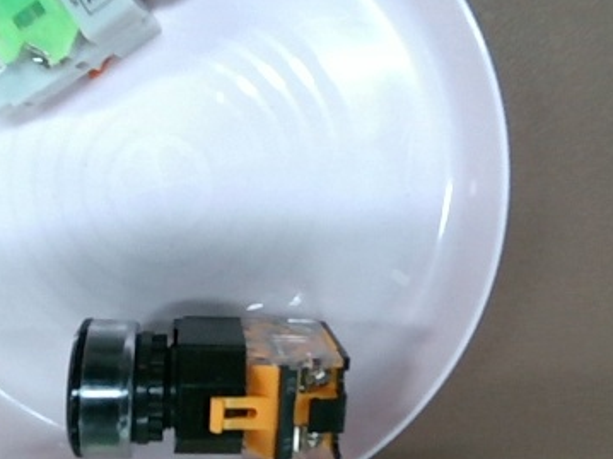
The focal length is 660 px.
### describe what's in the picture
A white round plate on a brown surface holds a black and orange push-button style switch with a clear-sided head, and a partly visible green and light grey plastic part is at the top left.

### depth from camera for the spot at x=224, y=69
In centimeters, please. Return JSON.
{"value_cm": 18.3}

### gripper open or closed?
Can't tell, since no fingers or jaws are visible in the photo.

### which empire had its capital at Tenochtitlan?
The Aztec Empire

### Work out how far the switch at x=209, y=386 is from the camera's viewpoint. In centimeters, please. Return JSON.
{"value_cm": 15.8}

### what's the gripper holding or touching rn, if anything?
Can't tell, gripper isn't in view

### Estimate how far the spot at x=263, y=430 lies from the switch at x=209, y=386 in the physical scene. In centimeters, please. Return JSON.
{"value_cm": 1.8}

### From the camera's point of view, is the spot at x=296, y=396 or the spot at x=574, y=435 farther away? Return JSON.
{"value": "spot at x=574, y=435"}

